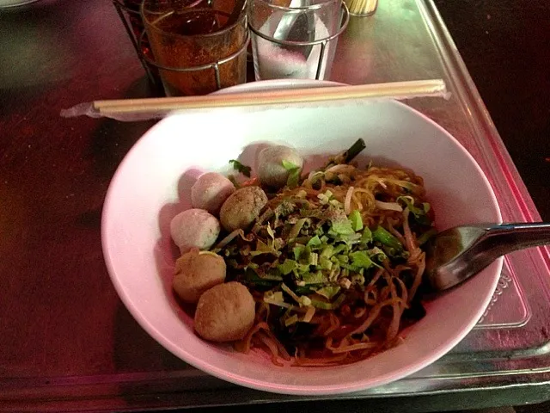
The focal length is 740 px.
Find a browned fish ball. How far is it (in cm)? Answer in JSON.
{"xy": [225, 312], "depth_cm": 35.5}
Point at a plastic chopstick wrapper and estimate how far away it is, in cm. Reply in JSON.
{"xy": [260, 100], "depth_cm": 41.0}
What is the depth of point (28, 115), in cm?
50.5
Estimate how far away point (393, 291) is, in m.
0.382
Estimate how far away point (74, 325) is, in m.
0.402
